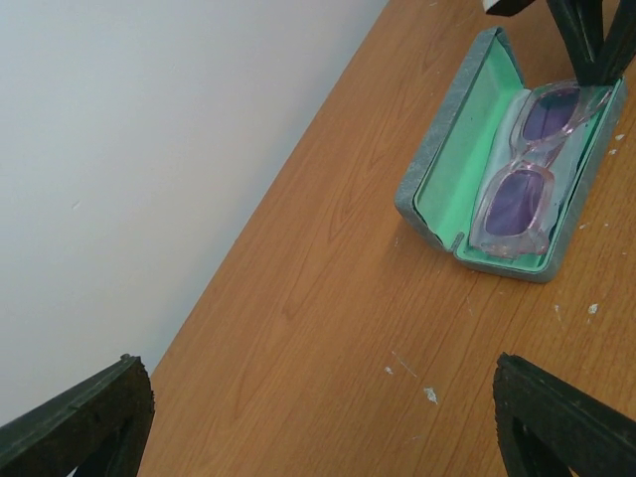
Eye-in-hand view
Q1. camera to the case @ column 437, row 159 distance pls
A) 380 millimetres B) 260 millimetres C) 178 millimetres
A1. B) 260 millimetres

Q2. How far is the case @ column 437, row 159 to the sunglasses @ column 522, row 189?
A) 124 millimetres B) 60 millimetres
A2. B) 60 millimetres

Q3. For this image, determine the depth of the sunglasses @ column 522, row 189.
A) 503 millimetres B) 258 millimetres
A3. B) 258 millimetres

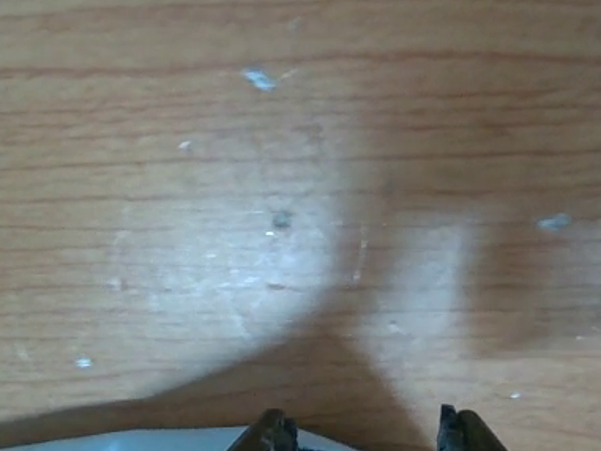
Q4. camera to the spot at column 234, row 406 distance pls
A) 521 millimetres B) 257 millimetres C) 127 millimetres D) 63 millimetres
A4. C) 127 millimetres

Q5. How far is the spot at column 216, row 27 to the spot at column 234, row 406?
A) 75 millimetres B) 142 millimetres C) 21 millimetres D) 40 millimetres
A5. A) 75 millimetres

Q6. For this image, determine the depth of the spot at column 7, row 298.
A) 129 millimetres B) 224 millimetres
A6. A) 129 millimetres

